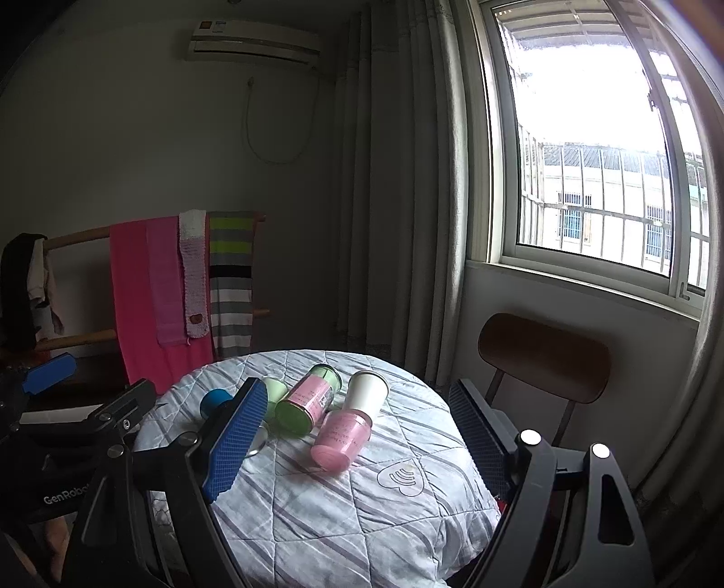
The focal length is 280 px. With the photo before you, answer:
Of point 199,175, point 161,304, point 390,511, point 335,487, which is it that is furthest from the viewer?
point 199,175

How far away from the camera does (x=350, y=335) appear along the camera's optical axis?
147.6cm

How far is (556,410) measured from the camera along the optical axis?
2.196ft

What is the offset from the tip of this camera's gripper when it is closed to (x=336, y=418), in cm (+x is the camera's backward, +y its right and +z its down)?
(-22.8, -2.9, 11.1)

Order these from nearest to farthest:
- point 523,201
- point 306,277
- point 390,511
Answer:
point 390,511, point 523,201, point 306,277

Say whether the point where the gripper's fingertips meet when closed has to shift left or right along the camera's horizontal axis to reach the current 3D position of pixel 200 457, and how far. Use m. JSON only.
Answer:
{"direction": "left", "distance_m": 0.049}

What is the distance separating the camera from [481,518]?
0.816ft

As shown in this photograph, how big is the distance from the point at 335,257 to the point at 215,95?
1272 mm

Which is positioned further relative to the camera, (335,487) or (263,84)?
(263,84)

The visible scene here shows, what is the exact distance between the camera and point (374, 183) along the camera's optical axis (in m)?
1.181

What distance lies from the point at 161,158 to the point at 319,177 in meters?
0.966

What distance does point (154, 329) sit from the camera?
0.993 m

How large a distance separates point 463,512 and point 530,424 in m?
0.674

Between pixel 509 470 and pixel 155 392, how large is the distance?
17.3cm

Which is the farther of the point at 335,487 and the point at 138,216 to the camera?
the point at 138,216

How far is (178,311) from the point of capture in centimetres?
105.1

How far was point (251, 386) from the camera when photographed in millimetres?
101

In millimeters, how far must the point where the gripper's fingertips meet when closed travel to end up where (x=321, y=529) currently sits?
230

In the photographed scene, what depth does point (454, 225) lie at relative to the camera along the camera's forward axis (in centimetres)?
86.2

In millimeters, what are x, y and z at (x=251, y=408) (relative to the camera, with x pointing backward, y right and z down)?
(-99, -41, 39)

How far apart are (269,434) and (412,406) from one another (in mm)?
255

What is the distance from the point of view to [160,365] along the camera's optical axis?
1020mm

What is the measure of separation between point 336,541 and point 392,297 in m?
1.083

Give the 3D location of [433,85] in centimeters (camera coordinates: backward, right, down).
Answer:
(-77.8, 28.8, -85.1)

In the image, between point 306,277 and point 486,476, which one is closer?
point 486,476

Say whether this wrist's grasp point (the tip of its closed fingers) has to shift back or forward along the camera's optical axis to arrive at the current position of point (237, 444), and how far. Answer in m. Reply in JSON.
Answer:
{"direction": "back", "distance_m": 0.044}

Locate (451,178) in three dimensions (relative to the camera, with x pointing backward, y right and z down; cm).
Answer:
(-82.4, 31.6, -43.7)
